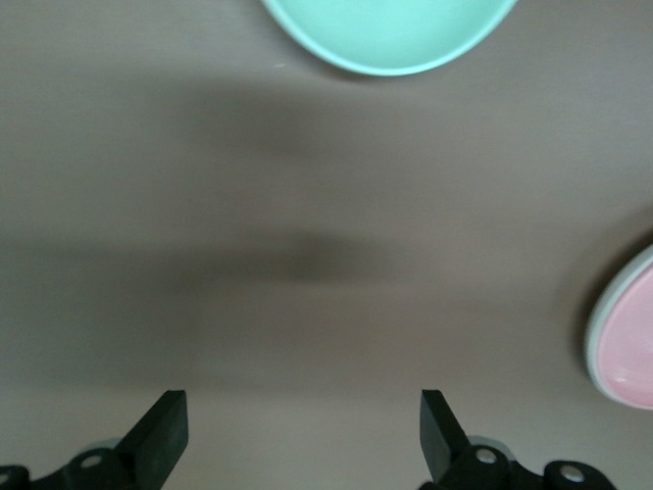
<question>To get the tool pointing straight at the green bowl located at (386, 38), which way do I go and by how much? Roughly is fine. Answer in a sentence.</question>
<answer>In the wrist camera view, aligning the jaws with the green bowl takes a move of 4 cm right and 18 cm up.</answer>
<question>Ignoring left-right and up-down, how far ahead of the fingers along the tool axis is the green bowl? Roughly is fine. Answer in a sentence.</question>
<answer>Looking down the gripper's axis, the fingertips are behind the green bowl by 7 cm.</answer>
